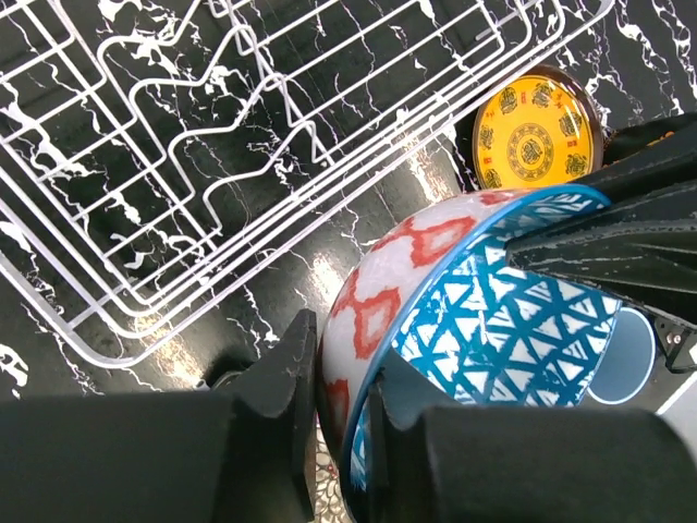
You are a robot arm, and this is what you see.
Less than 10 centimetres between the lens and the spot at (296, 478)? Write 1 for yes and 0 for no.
1

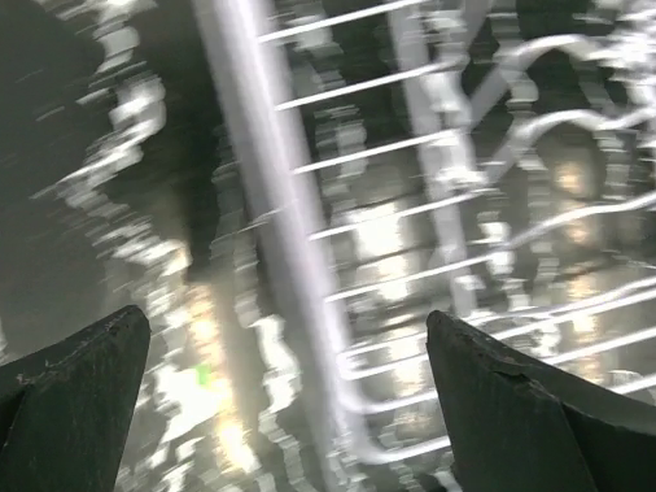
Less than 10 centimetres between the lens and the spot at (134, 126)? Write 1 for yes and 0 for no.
0

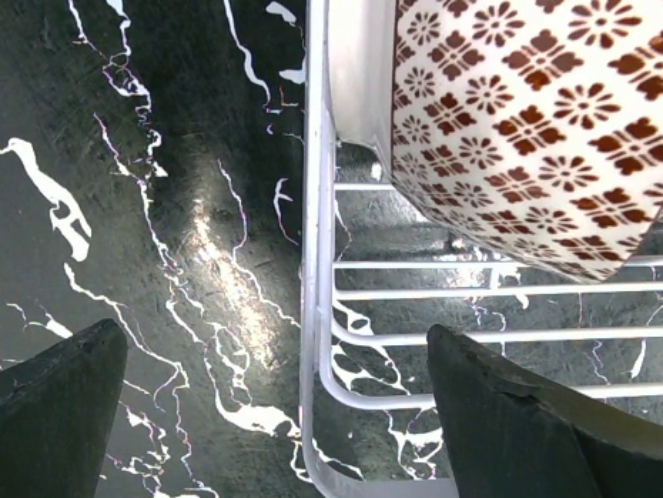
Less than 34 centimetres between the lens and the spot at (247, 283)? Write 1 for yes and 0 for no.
1

